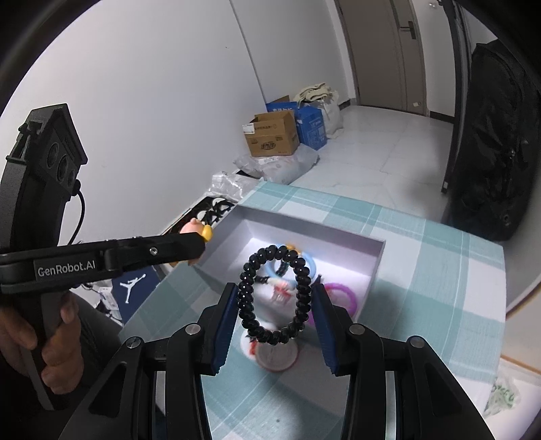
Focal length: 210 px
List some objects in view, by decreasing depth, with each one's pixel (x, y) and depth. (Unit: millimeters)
1. white plastic bag: [332, 116], 1310 mm
2. blue cardboard box: [309, 120], 1149 mm
3. white plastic bag: [233, 187], 1062 mm
4. white plastic bag: [282, 170], 1049 mm
5. brown cardboard box: [275, 133], 1017 mm
6. blue cardboard box: [130, 289], 713 mm
7. white open box: [350, 260], 211 mm

